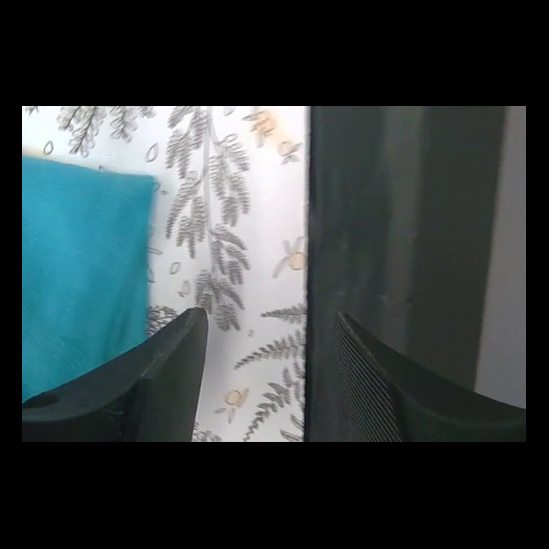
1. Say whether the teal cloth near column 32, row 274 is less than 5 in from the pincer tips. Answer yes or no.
Yes
